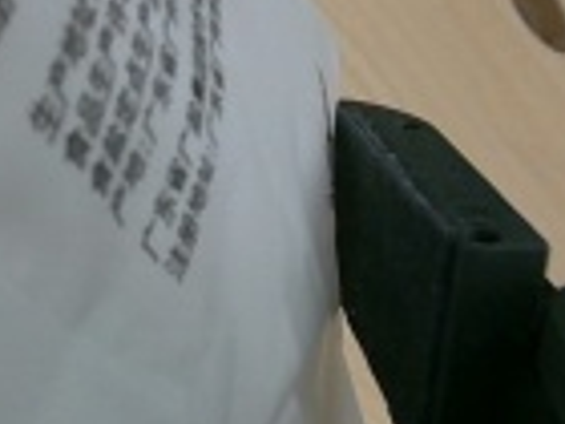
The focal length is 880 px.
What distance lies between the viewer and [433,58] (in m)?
0.338

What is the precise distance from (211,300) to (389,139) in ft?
0.103

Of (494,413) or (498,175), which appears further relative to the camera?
(498,175)

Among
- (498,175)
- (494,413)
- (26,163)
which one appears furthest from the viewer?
(498,175)

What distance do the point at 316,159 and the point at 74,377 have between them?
1.79 inches

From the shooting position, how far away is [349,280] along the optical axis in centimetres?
10.0

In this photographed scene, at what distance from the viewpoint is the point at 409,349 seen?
0.086 meters

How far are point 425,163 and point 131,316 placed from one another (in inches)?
1.50

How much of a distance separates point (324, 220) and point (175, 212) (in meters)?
0.032

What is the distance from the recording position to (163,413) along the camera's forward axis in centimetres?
7.1

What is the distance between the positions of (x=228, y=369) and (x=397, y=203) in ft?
0.077

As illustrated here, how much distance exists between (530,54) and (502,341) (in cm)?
33.5

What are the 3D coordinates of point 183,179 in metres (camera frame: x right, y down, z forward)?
(-0.008, -0.003, 0.071)

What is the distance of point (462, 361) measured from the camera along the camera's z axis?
8.2 cm

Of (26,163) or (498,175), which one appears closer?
(26,163)

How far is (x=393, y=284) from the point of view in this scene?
90mm

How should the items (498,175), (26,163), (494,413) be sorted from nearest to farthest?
(26,163) < (494,413) < (498,175)

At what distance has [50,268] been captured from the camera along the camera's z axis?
0.193ft

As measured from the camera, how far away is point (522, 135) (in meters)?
0.363

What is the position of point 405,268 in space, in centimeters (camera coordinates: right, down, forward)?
(1.1, 0.5, 8.7)

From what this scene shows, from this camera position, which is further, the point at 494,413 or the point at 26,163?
the point at 494,413

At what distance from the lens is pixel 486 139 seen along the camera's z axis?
34.2 cm

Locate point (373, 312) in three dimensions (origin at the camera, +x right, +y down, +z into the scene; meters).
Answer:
(0.009, 0.010, 0.094)
